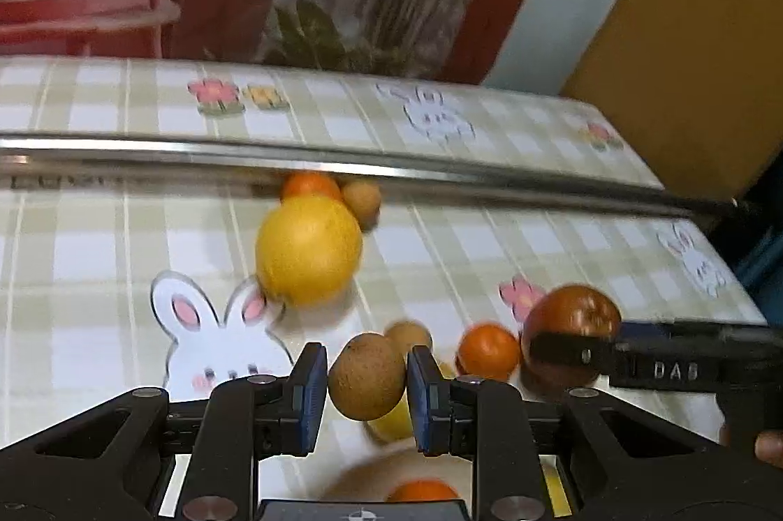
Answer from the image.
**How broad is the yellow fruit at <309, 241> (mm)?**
Edge to edge, the yellow fruit at <309, 241> spans 55 mm.

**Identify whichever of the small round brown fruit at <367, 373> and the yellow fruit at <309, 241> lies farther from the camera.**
Of the small round brown fruit at <367, 373> and the yellow fruit at <309, 241>, the one sitting further away is the yellow fruit.

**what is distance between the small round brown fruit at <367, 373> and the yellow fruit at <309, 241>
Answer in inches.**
Straight-line distance, the small round brown fruit at <367, 373> to the yellow fruit at <309, 241>: 5.3 in.

